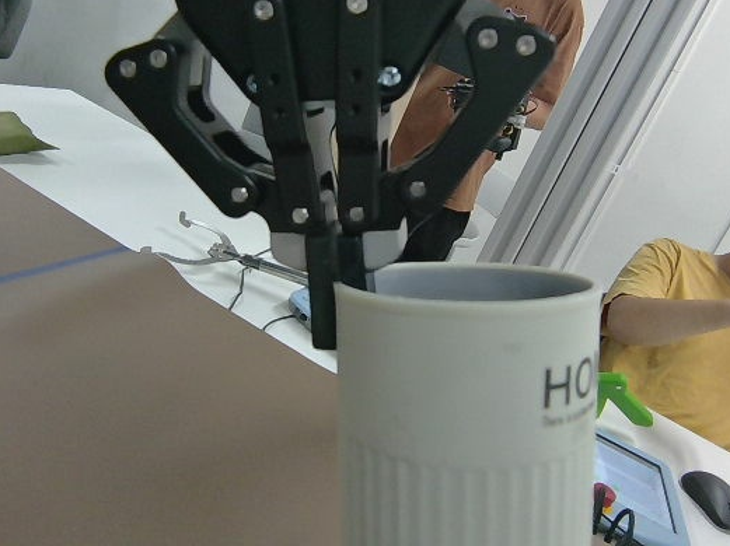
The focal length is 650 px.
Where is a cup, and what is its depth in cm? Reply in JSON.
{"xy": [467, 360], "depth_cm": 15.7}
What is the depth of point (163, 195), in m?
1.230
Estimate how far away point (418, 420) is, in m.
0.162
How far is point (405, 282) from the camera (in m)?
0.216
